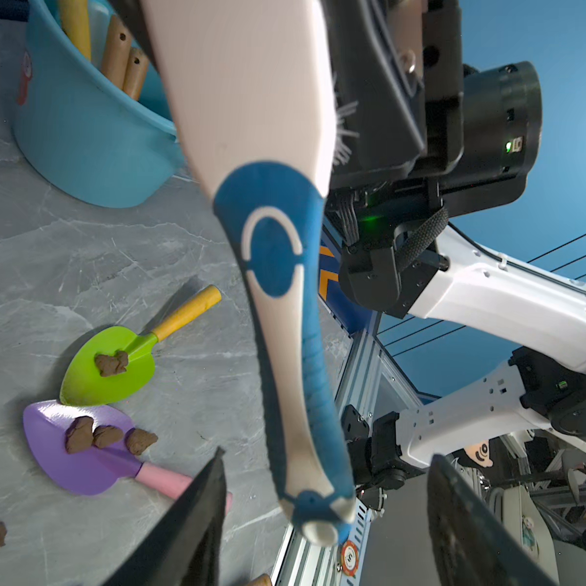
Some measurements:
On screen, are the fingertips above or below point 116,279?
In the picture, the fingertips are below point 116,279.
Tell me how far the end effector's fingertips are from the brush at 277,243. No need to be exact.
The brush at 277,243 is 0.07m away.
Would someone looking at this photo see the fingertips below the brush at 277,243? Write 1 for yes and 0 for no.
1.
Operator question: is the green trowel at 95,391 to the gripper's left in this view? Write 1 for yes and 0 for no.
1
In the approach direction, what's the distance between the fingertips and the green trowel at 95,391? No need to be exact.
About 0.19m along the axis.
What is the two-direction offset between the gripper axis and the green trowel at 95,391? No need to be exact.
Go 0.24m to the left and 0.15m down.
